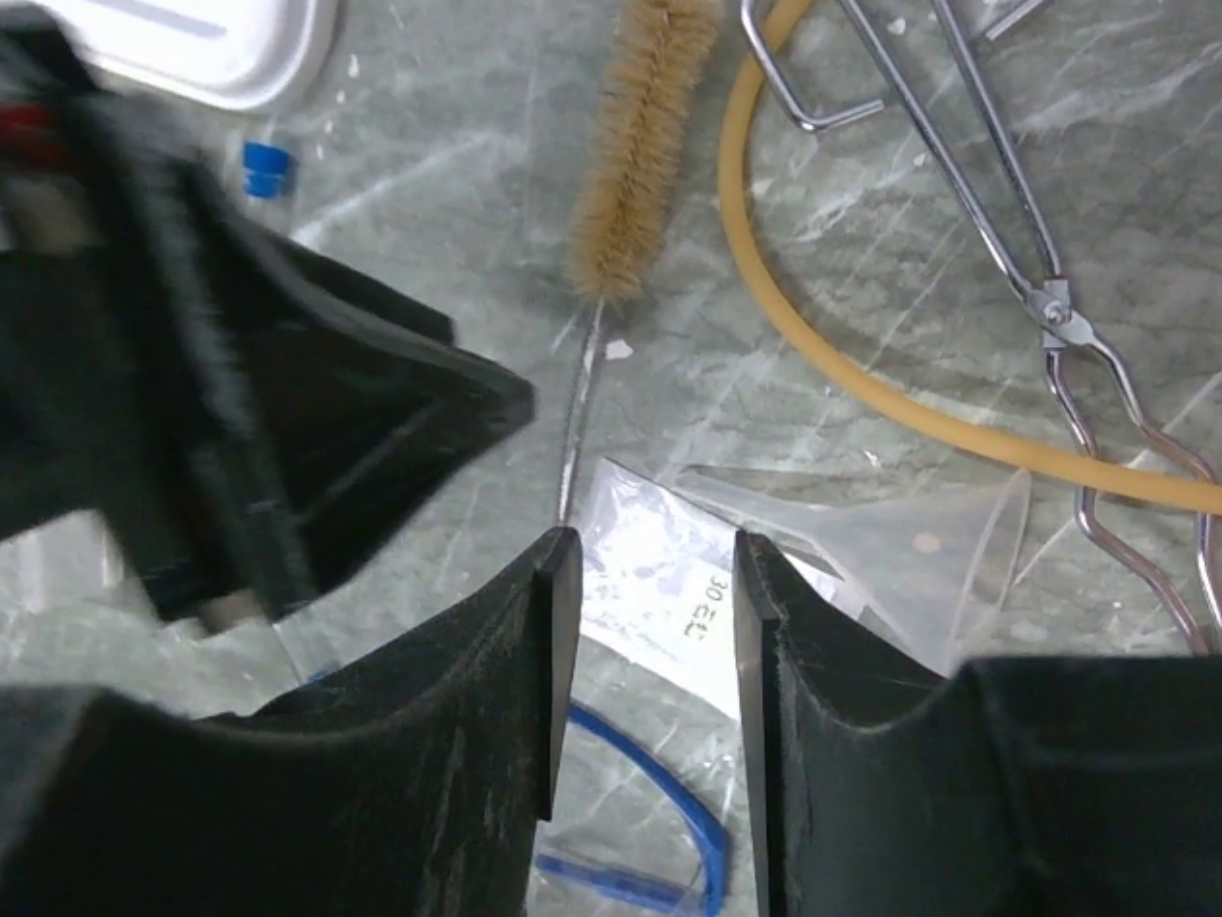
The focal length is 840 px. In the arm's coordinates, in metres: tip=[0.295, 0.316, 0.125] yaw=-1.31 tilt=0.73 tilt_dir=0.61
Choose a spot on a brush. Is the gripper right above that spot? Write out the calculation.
Brush: at (620, 172)
Spot straight below the gripper: (783, 442)
Gap right in the picture ≈ -0.048 m
Gap up in the picture ≈ 0.080 m
Picture right, in the arm's axes = (cos(yaw), sin(yaw)) = (cos(-1.31), sin(-1.31)) = (0.258, -0.966)
Picture up, in the arm's axes = (-sin(yaw), cos(yaw)) = (0.966, 0.258)
Move = gap right × picture right + gap up × picture up = -0.048 × (0.258, -0.966) + 0.080 × (0.966, 0.258) = (0.065, 0.067) m
Target = tip + move = (0.295, 0.316) + (0.065, 0.067) = (0.360, 0.383) m
Length of the move = √(0.065² + 0.067²) = 0.093 m
Lined up (within 0.02 m)? 0.093 ≥ 0.02, so no
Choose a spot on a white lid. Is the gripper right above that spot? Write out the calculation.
White lid: at (226, 47)
Spot straight below the gripper: (783, 442)
Gap right in the picture ≈ -0.181 m
Gap up in the picture ≈ 0.125 m
Picture right, in the arm's axes = (cos(yaw), sin(yaw)) = (cos(-1.31), sin(-1.31)) = (0.258, -0.966)
Picture up, in the arm's axes = (-sin(yaw), cos(yaw)) = (0.966, 0.258)
Move = gap right × picture right + gap up × picture up = -0.181 × (0.258, -0.966) + 0.125 × (0.966, 0.258) = (0.074, 0.207) m
Target = tip + move = (0.295, 0.316) + (0.074, 0.207) = (0.369, 0.523) m
Length of the move = √(0.074² + 0.207²) = 0.220 m
Lined up (within 0.02 m)? 0.220 ≥ 0.02, so no
